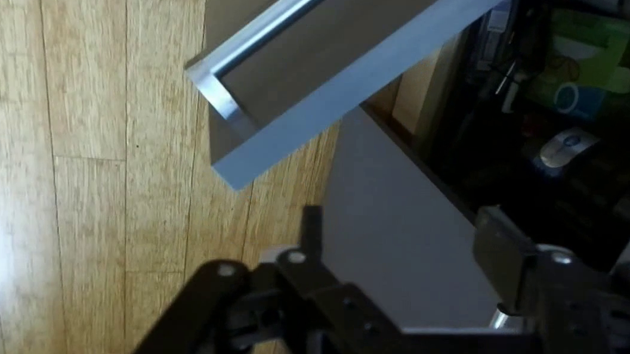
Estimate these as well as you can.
(1) What depth would a depth sensor at the camera report for the handle located at 274,22 in cm? Tell me briefly.
Solution: 22.1 cm from the camera.
(2) Range to the sink cabinet door located at 328,39 in cm? Tell me briefly.
Solution: It's about 21.9 cm away.
(3) Compute the depth of the spot at 73,269 in camera coordinates. Answer in cm. Tell me briefly.
Solution: The camera is 102.9 cm from the spot at 73,269.
(4) I'm trying to figure out if the spot at 316,282 or the spot at 232,39 is closer to the camera. Which? Tell me briefly.
Solution: The spot at 316,282 is closer.
(5) Could you estimate how far the spot at 314,68 is from the camera in cm? Tell me briefly.
Solution: About 21.4 cm from the camera.
(6) What's the range from the camera to the spot at 83,317 in cm? Tell me briefly.
Solution: Somewhere near 110.0 cm.
(7) Which of the spot at 543,270 and the spot at 456,268 is the camera farther from? Tell me briefly.
Solution: The more distant is the spot at 456,268.
